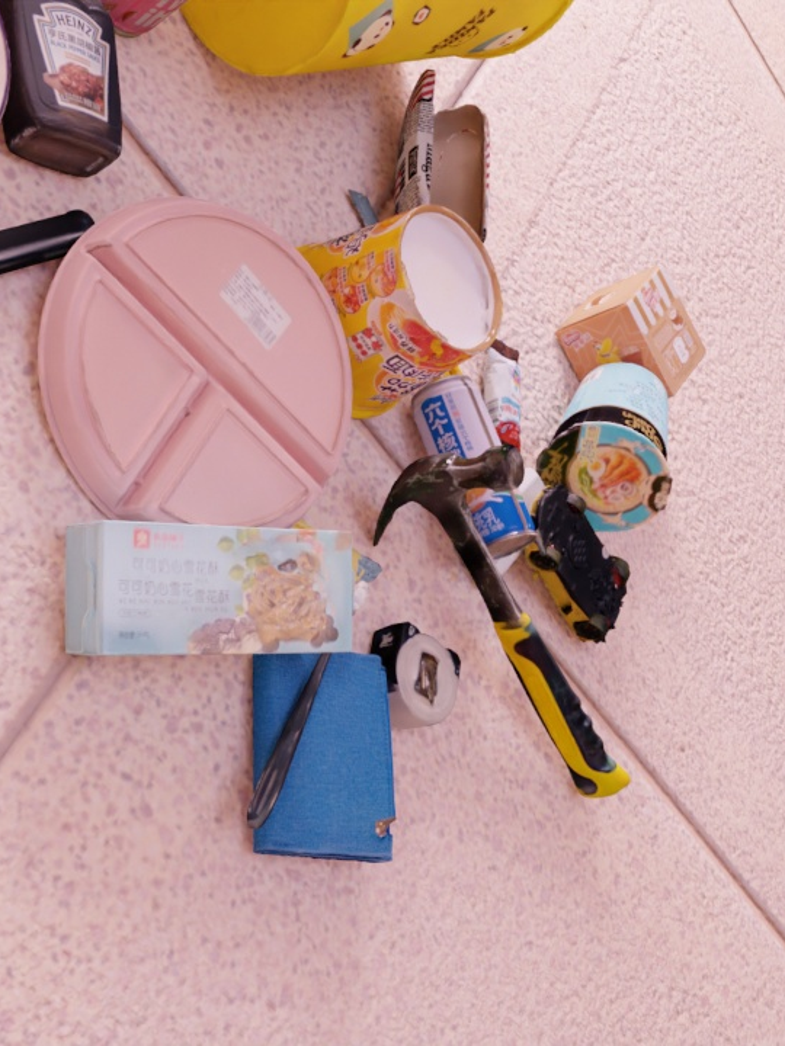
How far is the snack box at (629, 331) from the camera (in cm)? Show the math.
Endpoints: (573, 373), (688, 312)
Actual size ≈ 11.7 cm
Size in pixels = sqrt((688 - 573)^2 + (373 - 312)^2) = 130 px
Focal length ≈ 1330 px
Distance = focal length * actual size / size in pixels = 1330 * 11.7 / 130 = 119.7 cm
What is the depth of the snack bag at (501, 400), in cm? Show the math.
Endpoints: (500, 339), (504, 444)
Actual size ≈ 8.5 cm
Size in pixels = sqrt((504 - 500)^2 + (444 - 339)^2) = 105 px
Distance = focal length * actual size / size in pixels = 1330 * 8.5 / 105 = 107.7 cm
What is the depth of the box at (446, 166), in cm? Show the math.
Endpoints: (426, 69), (484, 241)
Actual size ≈ 14.3 cm
Size in pixels = sqrt((484 - 426)^2 + (241 - 69)^2) = 182 px
Distance = focal length * actual size / size in pixels = 1330 * 14.3 / 182 = 104.5 cm
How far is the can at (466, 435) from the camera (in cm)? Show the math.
Endpoints: (435, 382), (510, 564)
Actual size ≈ 14.6 cm
Size in pixels = sqrt((510 - 435)^2 + (564 - 382)^2) = 197 px
Distance = focal length * actual size / size in pixels = 1330 * 14.6 / 197 = 98.6 cm
